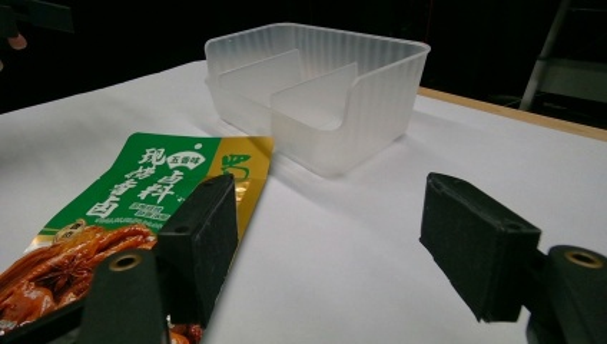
Operator: Depth to the tray at (322, 93), please. Answer in cm. Roughly is fine. Tell me briefly.
Robot: About 34 centimeters.
Operator: Find a packet. Give the pixel, then the depth in cm.
Robot: (120, 194), 27 centimeters
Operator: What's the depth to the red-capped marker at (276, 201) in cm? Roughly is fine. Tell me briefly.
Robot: I can't see the red-capped marker here.
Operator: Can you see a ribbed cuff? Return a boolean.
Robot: False
